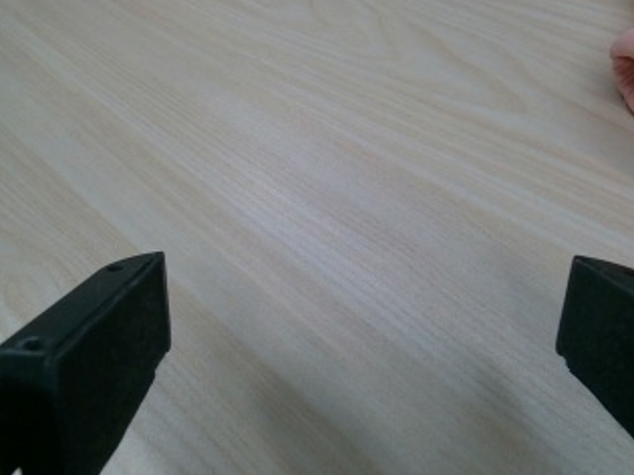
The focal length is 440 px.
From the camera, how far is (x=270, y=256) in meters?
0.139

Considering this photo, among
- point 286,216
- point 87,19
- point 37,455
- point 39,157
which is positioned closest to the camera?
point 37,455

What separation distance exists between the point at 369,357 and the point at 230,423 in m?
0.041

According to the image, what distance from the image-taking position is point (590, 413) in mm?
109

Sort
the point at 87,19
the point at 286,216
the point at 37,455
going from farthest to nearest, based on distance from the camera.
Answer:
the point at 87,19 → the point at 286,216 → the point at 37,455

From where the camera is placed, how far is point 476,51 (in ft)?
0.592

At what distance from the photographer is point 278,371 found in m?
0.121

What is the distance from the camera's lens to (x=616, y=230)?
0.440 ft

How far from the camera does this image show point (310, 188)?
5.96 inches

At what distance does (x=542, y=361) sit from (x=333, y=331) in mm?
57

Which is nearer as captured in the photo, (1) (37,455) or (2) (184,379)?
(1) (37,455)

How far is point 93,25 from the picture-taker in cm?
21.2

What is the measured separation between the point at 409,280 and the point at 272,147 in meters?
0.071

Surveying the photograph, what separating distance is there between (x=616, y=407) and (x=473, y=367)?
0.046 metres

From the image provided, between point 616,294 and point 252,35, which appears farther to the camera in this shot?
point 252,35

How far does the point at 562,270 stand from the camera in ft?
0.423

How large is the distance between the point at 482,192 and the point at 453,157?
0.017m

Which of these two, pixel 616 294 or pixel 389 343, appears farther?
pixel 389 343

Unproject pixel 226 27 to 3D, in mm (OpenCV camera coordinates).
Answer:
(-42, -98, 202)

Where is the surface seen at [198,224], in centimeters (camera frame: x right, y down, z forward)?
(-4.0, -0.4, 14.8)

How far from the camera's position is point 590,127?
155 mm

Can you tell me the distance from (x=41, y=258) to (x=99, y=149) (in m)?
0.048

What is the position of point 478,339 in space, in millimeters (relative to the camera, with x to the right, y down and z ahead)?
(45, 28, 121)
